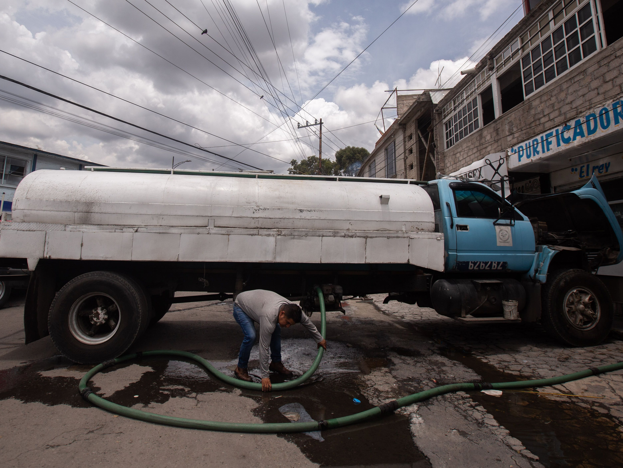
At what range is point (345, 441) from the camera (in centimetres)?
258

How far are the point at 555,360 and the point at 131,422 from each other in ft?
16.2

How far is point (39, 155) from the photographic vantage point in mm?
21078

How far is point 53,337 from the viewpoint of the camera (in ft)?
12.3

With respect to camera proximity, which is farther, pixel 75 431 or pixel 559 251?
pixel 559 251

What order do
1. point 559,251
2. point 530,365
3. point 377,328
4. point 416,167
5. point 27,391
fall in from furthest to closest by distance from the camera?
point 416,167
point 377,328
point 559,251
point 530,365
point 27,391

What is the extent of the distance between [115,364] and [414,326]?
4.95 metres

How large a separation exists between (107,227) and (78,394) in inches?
71.5

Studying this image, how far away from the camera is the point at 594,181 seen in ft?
19.2

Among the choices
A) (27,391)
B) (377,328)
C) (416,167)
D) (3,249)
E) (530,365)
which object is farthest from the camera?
(416,167)

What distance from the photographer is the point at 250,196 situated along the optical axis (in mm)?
4336

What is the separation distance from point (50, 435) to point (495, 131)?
41.5ft

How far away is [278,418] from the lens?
2.90 meters

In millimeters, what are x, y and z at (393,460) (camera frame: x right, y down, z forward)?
(550, 1546, 2383)

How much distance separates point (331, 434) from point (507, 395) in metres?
2.00

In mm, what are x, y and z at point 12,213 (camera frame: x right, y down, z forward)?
(-3580, -244, 3829)

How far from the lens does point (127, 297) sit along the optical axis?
12.7 feet

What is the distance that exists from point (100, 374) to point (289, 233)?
2.66 metres

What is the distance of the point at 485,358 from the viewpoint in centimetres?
468

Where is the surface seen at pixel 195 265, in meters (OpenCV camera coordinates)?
(-1.53, 0.41, 4.34)

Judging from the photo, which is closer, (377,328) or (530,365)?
(530,365)

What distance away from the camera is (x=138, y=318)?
3916 millimetres

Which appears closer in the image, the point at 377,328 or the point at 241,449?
the point at 241,449
